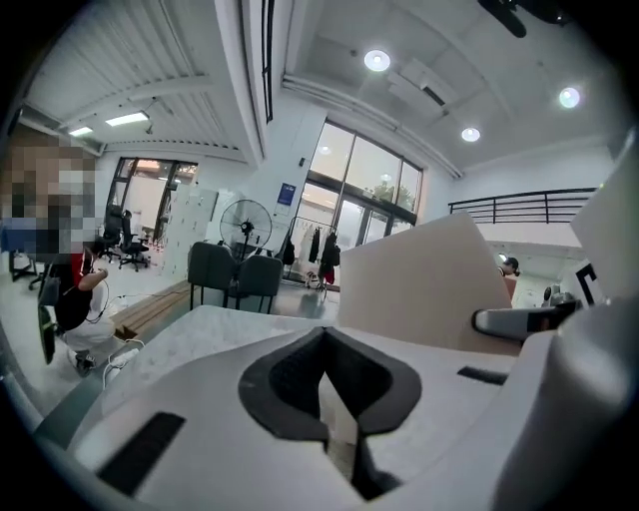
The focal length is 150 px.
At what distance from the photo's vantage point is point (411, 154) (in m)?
3.682

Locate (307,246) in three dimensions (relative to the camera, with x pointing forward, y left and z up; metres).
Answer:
(3.129, 0.295, 0.146)

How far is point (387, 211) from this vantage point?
156.54 inches

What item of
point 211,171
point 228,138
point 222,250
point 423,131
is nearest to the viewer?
point 222,250

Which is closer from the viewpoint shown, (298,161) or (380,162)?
(298,161)

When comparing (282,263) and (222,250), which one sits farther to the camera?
(282,263)

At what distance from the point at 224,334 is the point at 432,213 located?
554.1cm

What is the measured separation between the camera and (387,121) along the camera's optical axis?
3.090 m

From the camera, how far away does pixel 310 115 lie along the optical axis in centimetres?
297.3

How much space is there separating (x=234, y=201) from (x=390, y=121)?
434.2 cm

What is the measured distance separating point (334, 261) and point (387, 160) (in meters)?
3.523

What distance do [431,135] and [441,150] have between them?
611 millimetres

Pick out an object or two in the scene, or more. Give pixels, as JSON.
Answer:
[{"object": "beige box", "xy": [419, 284]}]

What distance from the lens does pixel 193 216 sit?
2.253 meters

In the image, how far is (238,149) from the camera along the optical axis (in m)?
2.604

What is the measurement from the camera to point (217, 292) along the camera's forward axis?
2.114 meters

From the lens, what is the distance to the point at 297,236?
130.26 inches

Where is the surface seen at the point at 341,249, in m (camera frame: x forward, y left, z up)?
(3.759, -0.524, 0.100)
